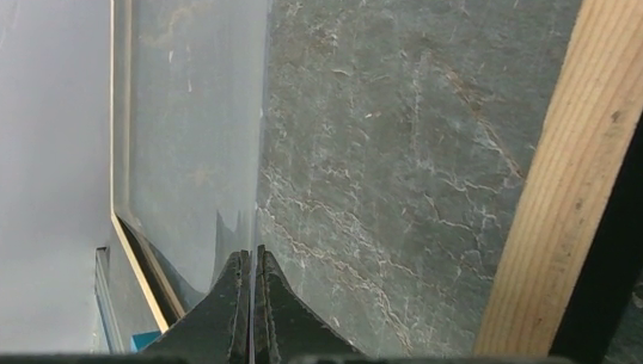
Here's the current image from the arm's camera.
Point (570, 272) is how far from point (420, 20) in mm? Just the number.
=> 85
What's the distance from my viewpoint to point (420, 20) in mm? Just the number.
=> 152
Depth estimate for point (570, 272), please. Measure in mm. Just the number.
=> 95
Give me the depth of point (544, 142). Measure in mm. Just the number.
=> 98
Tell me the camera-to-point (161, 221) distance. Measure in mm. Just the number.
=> 397
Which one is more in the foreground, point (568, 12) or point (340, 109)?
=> point (568, 12)
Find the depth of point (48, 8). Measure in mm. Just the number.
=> 525
